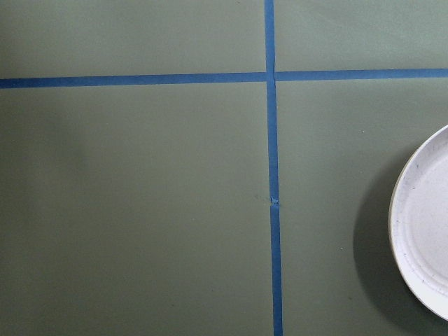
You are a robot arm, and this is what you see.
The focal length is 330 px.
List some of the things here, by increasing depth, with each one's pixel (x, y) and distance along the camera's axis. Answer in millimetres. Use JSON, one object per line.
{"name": "blue tape", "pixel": [27, 82], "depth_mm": 339}
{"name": "blue tape", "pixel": [270, 17], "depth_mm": 346}
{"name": "white plate", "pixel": [418, 209], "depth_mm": 350}
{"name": "blue tape", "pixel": [409, 73], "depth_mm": 352}

